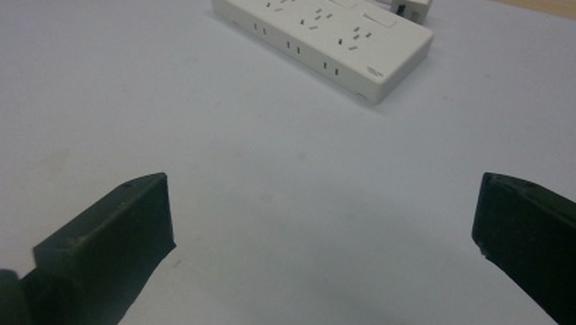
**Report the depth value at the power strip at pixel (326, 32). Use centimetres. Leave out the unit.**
27.6

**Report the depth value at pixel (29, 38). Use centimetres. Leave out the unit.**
33.2

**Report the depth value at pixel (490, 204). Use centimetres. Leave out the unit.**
8.4

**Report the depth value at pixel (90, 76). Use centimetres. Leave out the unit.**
29.4

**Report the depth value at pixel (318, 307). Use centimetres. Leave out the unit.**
18.0

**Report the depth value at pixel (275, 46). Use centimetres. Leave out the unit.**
30.2

